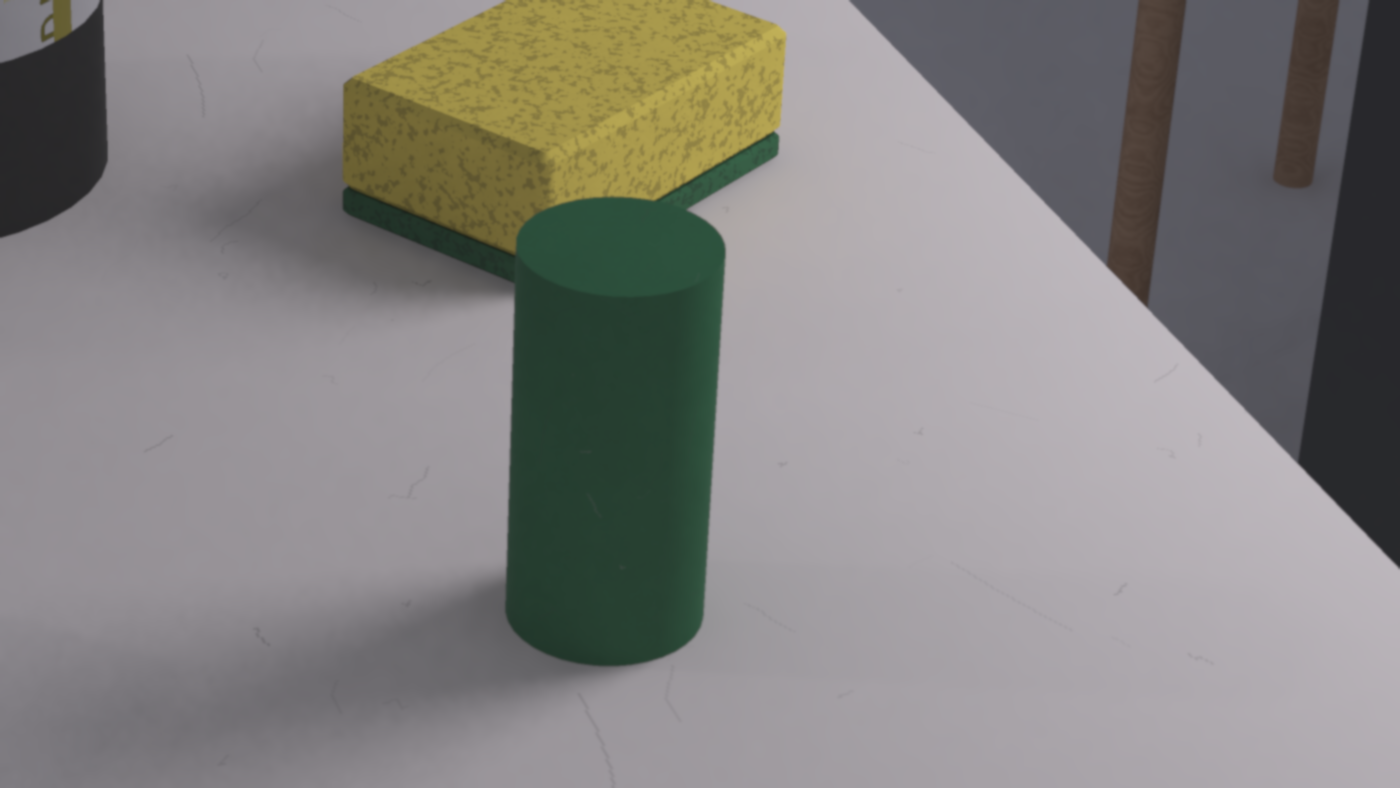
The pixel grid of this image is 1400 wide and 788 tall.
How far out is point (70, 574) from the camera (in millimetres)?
683

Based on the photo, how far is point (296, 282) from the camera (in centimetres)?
78.0

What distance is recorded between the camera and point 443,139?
77.9 cm

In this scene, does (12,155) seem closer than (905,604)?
No

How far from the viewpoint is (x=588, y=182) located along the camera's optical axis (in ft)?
2.56

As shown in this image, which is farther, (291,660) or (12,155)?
(12,155)

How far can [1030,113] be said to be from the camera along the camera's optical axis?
8.996ft

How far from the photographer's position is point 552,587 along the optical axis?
0.66 m

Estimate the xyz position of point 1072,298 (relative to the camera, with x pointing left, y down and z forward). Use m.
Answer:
(-0.078, -0.020, 0.791)

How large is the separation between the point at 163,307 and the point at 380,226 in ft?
0.18

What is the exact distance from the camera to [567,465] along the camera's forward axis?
0.65 m

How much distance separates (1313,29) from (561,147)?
189.5 centimetres

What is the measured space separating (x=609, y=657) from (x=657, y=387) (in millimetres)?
55

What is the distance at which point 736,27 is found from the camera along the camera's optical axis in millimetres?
821

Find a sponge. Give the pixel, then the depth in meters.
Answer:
[558, 117], 0.780 meters

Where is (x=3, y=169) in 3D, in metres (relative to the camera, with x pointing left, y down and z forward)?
(0.144, -0.046, 0.783)

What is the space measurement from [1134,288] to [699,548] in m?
1.67

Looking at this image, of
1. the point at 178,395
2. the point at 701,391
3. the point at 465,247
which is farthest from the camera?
the point at 465,247
